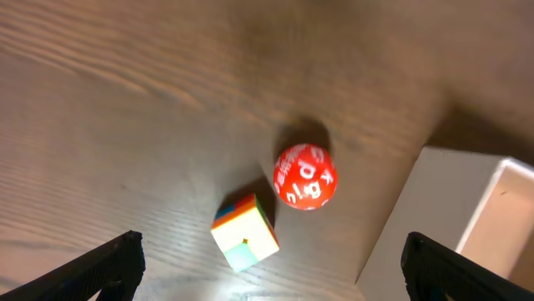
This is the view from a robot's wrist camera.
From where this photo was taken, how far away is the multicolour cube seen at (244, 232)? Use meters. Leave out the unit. 0.256
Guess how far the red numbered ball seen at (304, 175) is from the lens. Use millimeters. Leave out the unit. 244
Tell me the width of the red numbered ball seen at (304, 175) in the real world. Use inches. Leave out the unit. 2.4
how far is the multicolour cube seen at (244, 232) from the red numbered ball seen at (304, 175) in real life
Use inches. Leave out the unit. 3.1
